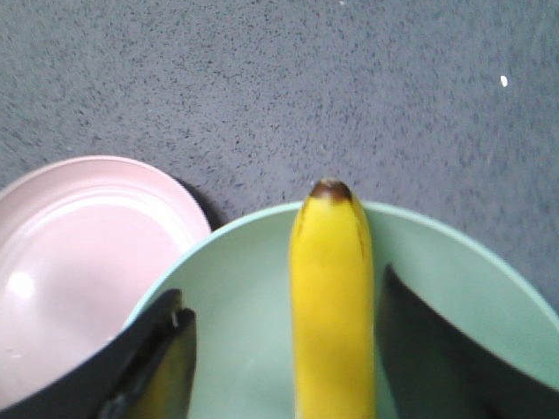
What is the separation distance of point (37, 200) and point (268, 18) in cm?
24.3

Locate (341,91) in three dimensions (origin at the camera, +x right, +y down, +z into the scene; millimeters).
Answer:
(49, -94, 343)

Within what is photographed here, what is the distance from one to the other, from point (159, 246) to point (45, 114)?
0.17 metres

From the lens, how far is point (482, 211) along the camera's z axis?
291 millimetres

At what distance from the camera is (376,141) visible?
1.054 feet

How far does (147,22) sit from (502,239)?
13.68 inches

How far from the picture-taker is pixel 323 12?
37.7cm

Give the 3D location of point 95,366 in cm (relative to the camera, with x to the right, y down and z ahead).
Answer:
(-3.3, 2.8, 7.8)

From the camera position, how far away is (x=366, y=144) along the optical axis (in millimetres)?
322

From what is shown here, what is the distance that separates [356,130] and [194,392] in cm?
21.0

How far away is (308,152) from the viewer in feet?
1.07

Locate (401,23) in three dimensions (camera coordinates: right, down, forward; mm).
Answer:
(101, -155, 362)

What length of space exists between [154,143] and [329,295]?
0.22m

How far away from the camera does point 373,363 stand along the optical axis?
0.20 m

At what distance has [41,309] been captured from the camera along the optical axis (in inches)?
11.83

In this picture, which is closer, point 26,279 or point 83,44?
point 26,279

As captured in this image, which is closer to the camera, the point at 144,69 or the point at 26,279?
the point at 26,279

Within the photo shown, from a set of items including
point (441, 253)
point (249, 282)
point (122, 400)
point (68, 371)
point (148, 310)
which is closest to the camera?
point (122, 400)

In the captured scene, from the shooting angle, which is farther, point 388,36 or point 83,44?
point 83,44

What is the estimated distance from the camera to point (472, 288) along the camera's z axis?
202 mm

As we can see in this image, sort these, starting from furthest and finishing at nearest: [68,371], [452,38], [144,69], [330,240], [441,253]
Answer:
[144,69] > [452,38] > [68,371] > [441,253] > [330,240]

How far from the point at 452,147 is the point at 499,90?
0.202 ft

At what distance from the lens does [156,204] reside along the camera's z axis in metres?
0.31
